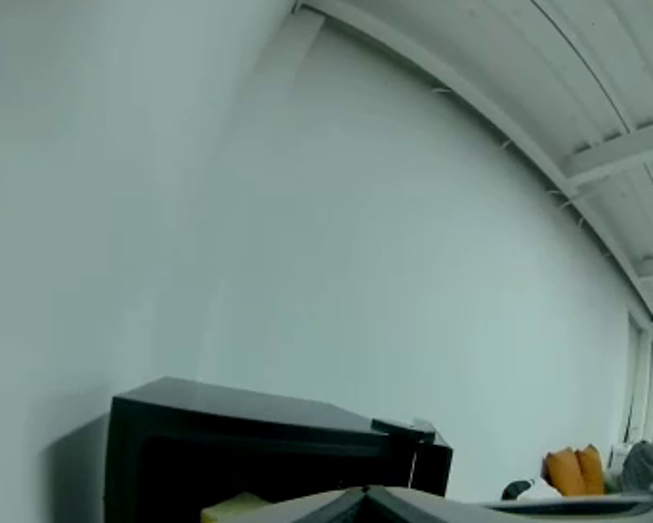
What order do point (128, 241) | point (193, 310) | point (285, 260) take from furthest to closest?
1. point (285, 260)
2. point (193, 310)
3. point (128, 241)

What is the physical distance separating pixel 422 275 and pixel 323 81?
3.200 ft

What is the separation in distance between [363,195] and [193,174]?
623mm

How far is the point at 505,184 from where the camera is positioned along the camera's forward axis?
1.617m

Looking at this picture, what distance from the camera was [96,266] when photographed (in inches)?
15.68

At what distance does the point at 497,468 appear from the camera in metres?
1.051

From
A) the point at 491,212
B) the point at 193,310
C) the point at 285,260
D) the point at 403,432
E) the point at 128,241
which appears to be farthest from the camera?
the point at 491,212

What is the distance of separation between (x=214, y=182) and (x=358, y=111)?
729 millimetres

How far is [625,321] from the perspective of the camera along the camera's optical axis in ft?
7.057

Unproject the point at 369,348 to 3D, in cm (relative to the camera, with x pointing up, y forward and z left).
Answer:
(-30.7, 99.0, -15.3)

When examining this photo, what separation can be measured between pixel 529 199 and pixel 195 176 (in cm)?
191.0

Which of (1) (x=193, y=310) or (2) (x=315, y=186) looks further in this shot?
(2) (x=315, y=186)

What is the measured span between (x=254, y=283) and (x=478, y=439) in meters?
1.207

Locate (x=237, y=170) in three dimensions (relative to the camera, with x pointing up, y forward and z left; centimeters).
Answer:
(31.4, 100.2, 29.9)

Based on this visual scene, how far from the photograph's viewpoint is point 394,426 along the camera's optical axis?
0.339m

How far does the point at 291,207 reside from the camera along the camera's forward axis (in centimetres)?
103.7

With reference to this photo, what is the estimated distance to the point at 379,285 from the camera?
1079 mm

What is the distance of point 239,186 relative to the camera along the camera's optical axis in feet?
3.242

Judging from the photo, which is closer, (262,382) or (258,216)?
(262,382)

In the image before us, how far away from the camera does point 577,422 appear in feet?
4.636

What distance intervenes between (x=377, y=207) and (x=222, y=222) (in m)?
0.591

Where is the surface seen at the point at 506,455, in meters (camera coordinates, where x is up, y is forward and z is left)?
(-0.970, 1.094, -0.953)

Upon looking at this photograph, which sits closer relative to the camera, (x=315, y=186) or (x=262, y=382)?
(x=262, y=382)
